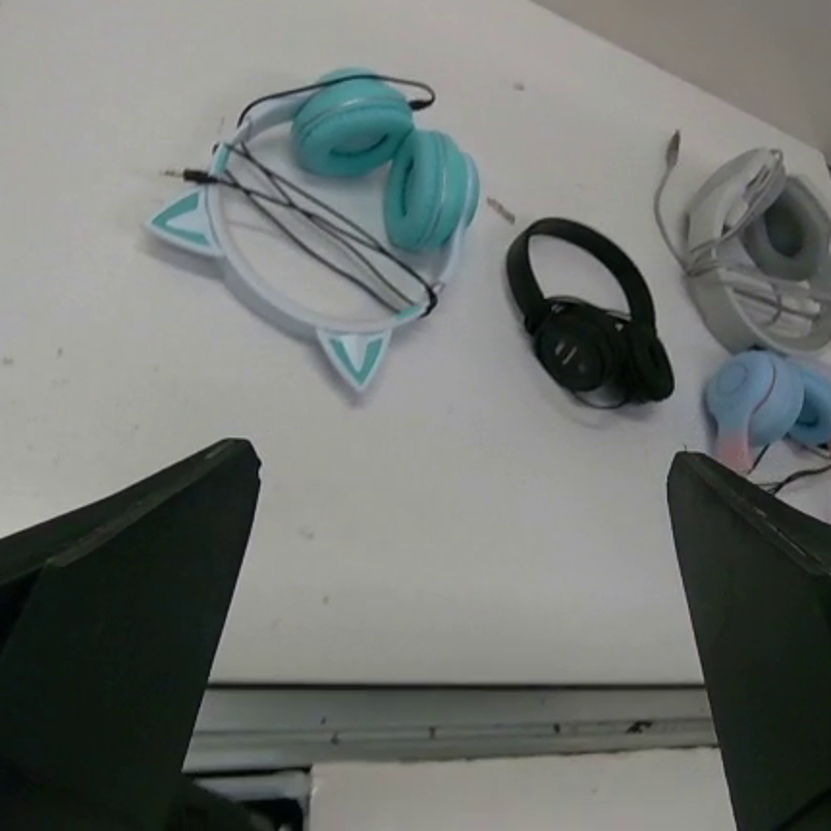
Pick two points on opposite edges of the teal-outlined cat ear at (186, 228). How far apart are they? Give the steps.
Physical size ≈ 3.3 cm
Opposite edges: (157, 236), (209, 222)
Apparent size = √((209 - 157)² + (236 - 222)²) = 54 px
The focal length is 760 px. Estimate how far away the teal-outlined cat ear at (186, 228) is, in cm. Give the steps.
Depth = focal length · physical size / apparent size = 760 · 3.3 / 54 = 46.4 cm
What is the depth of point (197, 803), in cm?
26.9
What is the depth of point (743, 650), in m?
0.104
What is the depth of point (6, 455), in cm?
38.8
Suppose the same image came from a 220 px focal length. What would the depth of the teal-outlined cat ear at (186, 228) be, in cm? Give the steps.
Depth = focal length · physical size / apparent size = 220 · 3.3 / 54 = 13.4 cm
